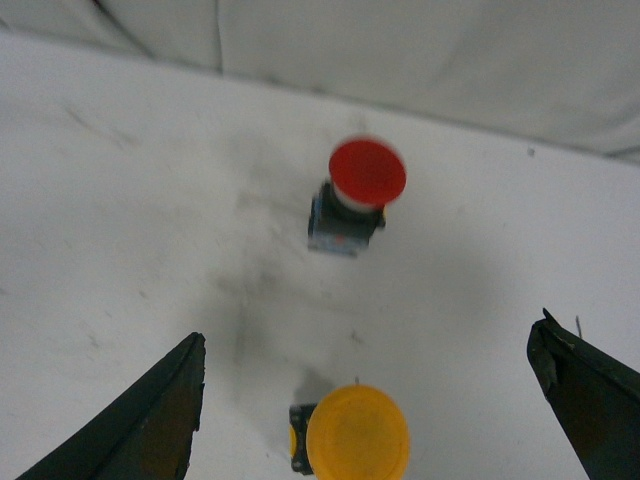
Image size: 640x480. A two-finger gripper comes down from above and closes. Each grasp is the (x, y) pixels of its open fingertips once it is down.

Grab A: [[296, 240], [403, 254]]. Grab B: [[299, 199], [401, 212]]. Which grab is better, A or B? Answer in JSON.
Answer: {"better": "B", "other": "slips"}

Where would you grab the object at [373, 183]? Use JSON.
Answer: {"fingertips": [[302, 173], [401, 227]]}

